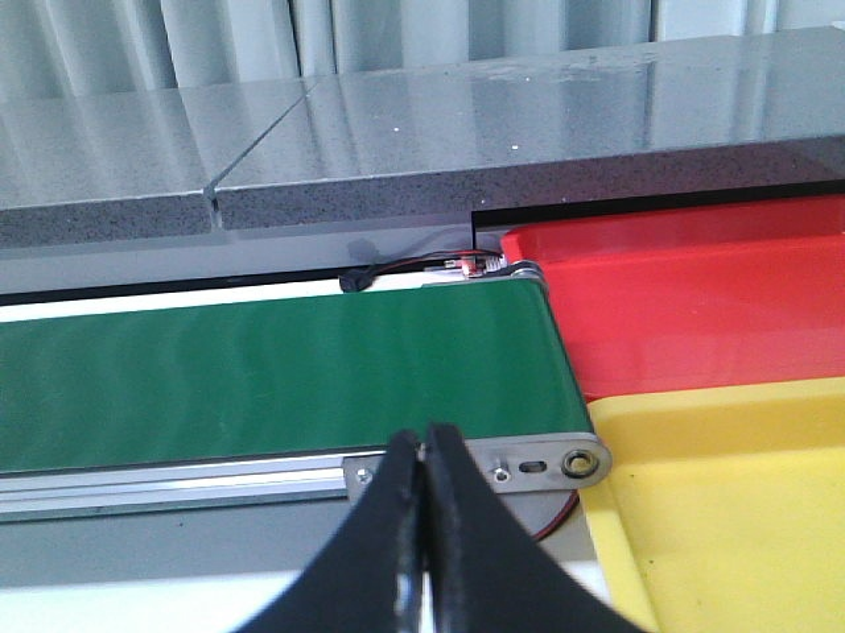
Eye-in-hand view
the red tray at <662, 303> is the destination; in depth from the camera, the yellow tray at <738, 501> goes farther
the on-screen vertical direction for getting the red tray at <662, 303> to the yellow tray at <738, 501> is down
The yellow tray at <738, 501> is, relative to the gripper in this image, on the right.
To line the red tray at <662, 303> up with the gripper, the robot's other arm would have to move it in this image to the left.
